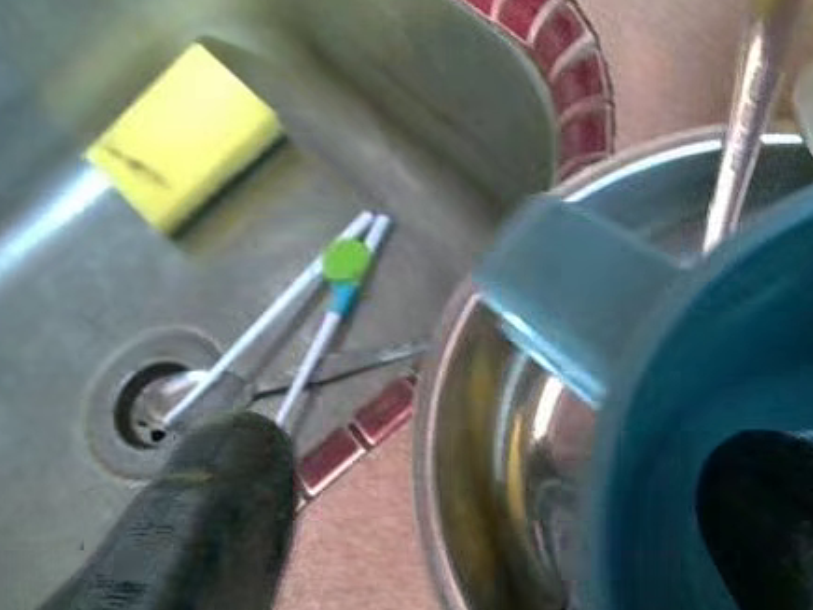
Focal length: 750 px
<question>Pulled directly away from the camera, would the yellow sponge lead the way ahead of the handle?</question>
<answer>yes</answer>
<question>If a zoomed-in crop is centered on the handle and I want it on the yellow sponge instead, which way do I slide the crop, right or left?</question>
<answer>left</answer>
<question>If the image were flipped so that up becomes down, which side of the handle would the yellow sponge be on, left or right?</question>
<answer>left</answer>
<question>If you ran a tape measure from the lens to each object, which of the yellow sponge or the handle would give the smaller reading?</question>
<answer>the handle</answer>
